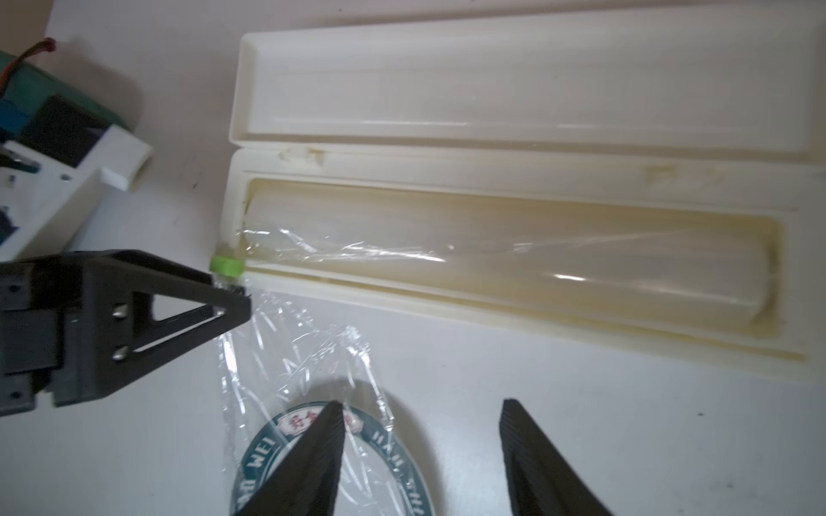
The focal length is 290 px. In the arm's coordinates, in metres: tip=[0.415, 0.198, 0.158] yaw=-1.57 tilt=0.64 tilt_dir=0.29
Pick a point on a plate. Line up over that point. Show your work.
Plate: pixel (268, 447)
Going straight down, the gripper lands at: (455, 348)
Offset right in the picture ≈ -0.167 m
Offset up in the picture ≈ -0.088 m
Picture right, in the arm's axes = (cos(yaw), sin(yaw)) = (cos(-1.57), sin(-1.57)) = (0.001, -1.000)
Picture up, in the arm's axes = (-sin(yaw), cos(yaw)) = (1.000, 0.001)
Move = offset right * picture right + offset up * picture up = -0.167 * (0.001, -1.000) + (-0.088) * (1.000, 0.001) = (-0.088, 0.167) m
Goal = tip + move = (0.415, 0.198) + (-0.088, 0.167) = (0.327, 0.365) m
Length of the move = sqrt((-0.088)^2 + 0.167^2) = 0.189 m
Lined up already (within 0.02 m)? 0.189 >= 0.02, so no
